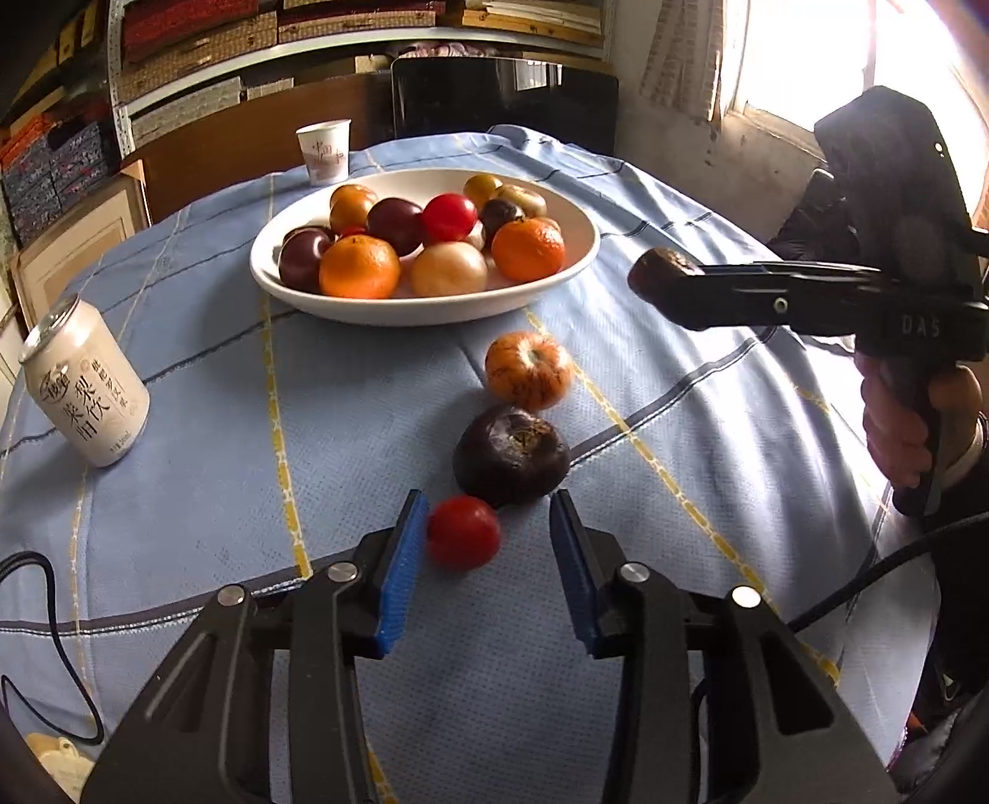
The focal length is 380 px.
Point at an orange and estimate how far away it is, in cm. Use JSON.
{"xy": [528, 369], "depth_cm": 16.4}
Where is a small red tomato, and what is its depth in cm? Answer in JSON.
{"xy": [463, 539], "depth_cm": 11.7}
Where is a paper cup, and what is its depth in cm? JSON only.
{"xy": [324, 151], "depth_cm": 36.5}
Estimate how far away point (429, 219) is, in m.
0.20
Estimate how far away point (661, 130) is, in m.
1.16
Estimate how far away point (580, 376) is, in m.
0.20
